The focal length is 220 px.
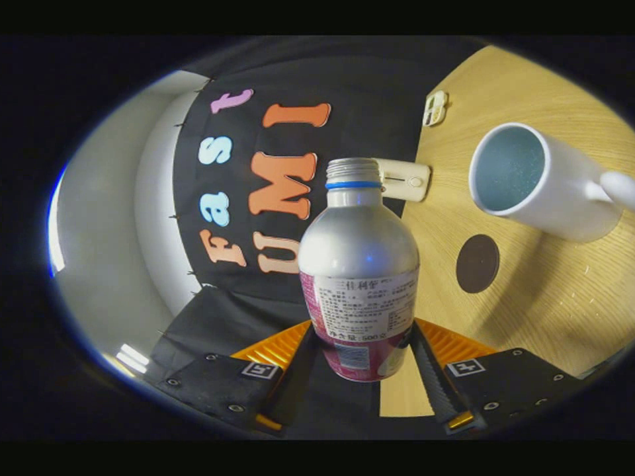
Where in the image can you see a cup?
(536, 182)

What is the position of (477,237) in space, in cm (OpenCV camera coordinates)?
(17.9, -0.3, 19.6)

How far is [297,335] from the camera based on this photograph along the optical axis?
116mm

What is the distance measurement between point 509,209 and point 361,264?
0.239 feet

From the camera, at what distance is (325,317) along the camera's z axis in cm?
10.3

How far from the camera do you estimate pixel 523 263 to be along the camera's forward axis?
117 millimetres

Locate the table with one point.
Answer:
[543,297]

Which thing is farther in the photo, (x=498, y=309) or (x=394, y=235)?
(x=498, y=309)

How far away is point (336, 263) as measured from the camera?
0.09 metres

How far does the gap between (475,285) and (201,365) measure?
0.26 meters

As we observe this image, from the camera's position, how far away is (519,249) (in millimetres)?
124

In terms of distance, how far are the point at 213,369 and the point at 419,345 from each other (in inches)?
4.25

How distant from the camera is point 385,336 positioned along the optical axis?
97mm

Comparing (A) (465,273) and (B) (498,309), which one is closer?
(B) (498,309)

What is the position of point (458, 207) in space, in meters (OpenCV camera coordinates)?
(0.193, -0.051, 0.254)

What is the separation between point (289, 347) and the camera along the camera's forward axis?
102 mm

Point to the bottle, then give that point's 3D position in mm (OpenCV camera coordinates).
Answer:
(358, 264), at (17, 13, 87)

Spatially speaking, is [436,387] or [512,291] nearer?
[436,387]

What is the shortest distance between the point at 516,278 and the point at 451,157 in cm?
25.7

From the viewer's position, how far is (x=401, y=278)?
90mm
